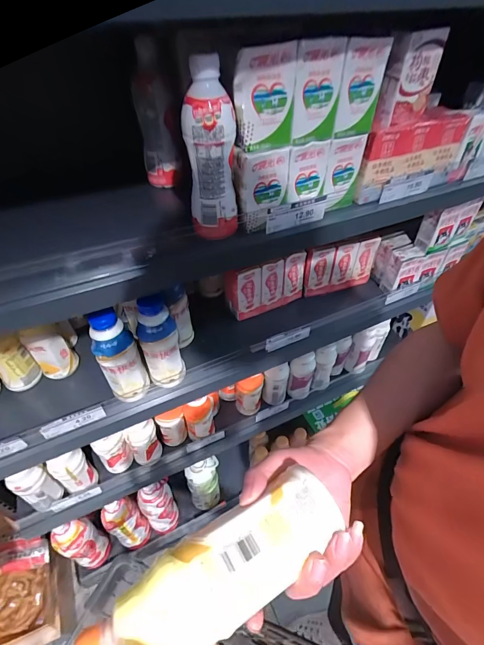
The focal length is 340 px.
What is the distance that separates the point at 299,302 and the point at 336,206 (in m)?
0.307

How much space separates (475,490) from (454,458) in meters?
0.032

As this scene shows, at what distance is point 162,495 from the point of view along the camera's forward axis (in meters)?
0.902

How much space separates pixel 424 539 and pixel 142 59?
0.679 metres

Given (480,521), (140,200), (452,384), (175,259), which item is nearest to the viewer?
(480,521)

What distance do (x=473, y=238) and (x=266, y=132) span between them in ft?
2.425

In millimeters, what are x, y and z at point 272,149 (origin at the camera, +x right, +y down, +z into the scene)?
(40, -225, 444)

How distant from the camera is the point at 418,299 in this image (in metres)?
0.830

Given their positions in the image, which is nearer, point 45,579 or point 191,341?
point 191,341

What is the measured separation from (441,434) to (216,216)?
1.168 feet

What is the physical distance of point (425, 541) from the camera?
0.293 metres

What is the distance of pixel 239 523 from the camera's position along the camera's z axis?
0.252 m

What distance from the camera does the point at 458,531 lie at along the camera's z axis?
0.260 m

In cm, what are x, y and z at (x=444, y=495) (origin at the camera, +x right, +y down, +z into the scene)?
(16.5, 14.1, 27.9)

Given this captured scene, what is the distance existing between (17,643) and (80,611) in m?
0.180

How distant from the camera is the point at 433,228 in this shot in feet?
2.413

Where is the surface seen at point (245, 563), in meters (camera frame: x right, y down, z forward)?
(0.003, 0.164, 0.233)

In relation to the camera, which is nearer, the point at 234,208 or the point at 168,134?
the point at 234,208

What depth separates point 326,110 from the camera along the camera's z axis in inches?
17.46

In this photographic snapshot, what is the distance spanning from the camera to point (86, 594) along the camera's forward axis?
1.027m

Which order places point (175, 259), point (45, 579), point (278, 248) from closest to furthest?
point (175, 259) < point (278, 248) < point (45, 579)

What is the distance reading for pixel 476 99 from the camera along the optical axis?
0.709 meters
